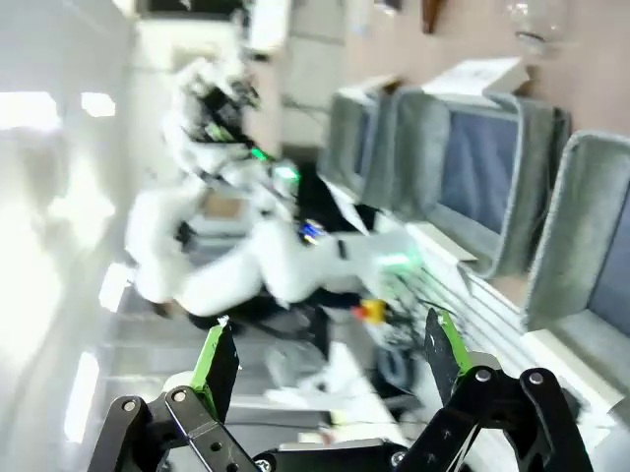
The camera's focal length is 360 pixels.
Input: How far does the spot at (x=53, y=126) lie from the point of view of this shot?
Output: Roughly 2.36 m.
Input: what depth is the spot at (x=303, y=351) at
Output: Around 2.78 m.
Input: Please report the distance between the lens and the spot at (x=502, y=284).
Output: Roughly 0.46 m from the viewpoint.
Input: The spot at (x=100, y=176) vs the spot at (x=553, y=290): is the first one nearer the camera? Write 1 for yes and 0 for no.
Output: 0
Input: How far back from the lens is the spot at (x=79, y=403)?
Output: It's about 2.25 m away.
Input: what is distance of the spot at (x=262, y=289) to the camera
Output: It's 0.84 m away.
